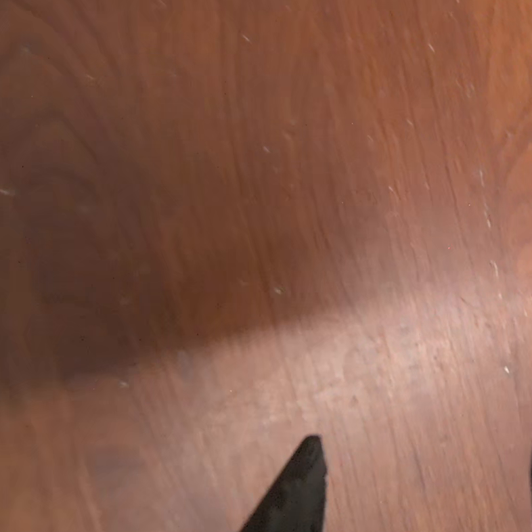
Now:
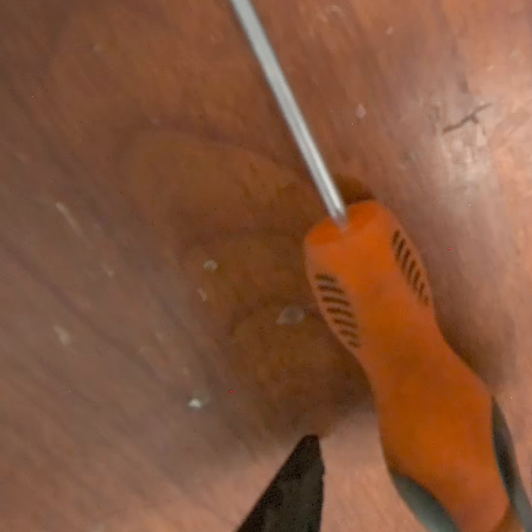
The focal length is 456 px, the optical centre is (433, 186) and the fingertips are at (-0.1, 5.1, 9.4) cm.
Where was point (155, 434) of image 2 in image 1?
[486, 383]
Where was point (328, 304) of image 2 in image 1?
out of view
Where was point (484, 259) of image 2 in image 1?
out of view
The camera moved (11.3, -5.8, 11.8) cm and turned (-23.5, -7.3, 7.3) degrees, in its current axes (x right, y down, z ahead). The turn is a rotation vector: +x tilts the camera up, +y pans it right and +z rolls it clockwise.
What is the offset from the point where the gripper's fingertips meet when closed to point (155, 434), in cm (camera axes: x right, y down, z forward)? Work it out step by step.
In image 1: (486, 383)
Lens distortion: small
Without the rotation = (486, 383) rotated by (23.5, 7.3, -7.3) degrees = (552, 176)
Disparity in x = 552 - 155 = 397 px
Pixels from centre = 552 - 433 = 119 px
Depth = (focal length × move right - pixels from centre × move ahead) / disparity = (456 × 11.3 - 119 × 11.8) / 397 = (5152.8 - 1404.2) / 397 = 3748.6 / 397 = 9.4 cm
Right of the camera ≈ -5.8 cm
Down from the camera ≈ 4.8 cm
Offset = (right, down, depth) - fingertips = (-5.8, 4.8, 9.4) - (-0.1, 5.1, 9.4) = (-5.7, -0.3, 0.0) cm
Between the fingers? no
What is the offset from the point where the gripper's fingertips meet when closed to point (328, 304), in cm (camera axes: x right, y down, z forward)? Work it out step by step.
In image 1: out of view, so can't triangulate
Estimated depth ≈ 8.4 cm
Right of the camera ≈ -1.9 cm
Down from the camera ≈ 2.0 cm
Offset = (right, down, depth) - fingertips = (-1.9, 2.0, 8.4) - (-0.1, 5.1, 9.4) = (-1.8, -3.1, -1.0) cm
Between the fingers? no
